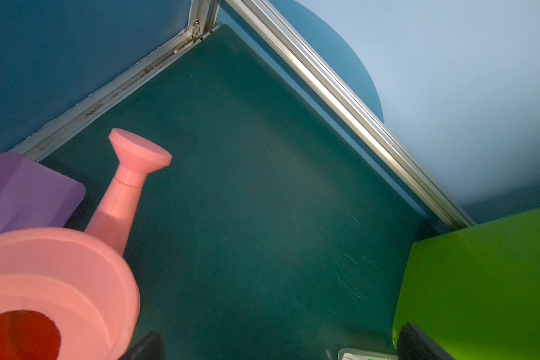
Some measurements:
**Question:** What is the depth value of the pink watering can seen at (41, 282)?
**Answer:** Approximately 13 cm.

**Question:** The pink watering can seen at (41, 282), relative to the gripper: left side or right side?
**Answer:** Left.

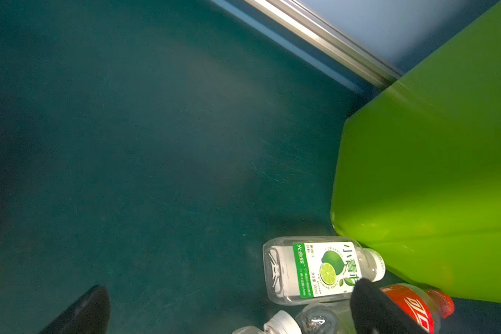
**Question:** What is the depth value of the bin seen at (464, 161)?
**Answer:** Approximately 22 cm.

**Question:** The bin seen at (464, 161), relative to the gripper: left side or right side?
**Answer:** Right.

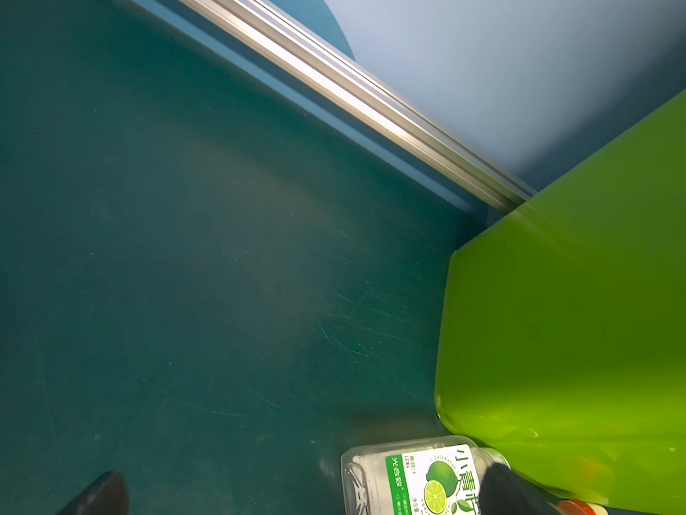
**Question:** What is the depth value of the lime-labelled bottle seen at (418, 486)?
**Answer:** Approximately 27 cm.

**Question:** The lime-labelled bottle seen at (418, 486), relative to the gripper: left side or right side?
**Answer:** Right.

